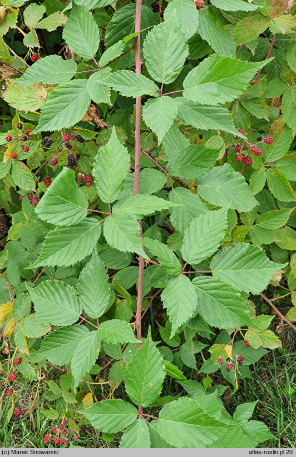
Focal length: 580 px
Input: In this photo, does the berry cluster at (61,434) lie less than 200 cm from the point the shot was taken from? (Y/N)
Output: Y.
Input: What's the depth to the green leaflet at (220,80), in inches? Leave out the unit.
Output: 26.0
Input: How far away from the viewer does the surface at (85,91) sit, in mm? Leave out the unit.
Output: 720
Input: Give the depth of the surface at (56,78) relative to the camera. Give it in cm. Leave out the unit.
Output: 72.8
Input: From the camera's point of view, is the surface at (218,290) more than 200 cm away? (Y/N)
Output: N.
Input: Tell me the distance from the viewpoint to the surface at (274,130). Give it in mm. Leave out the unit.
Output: 908
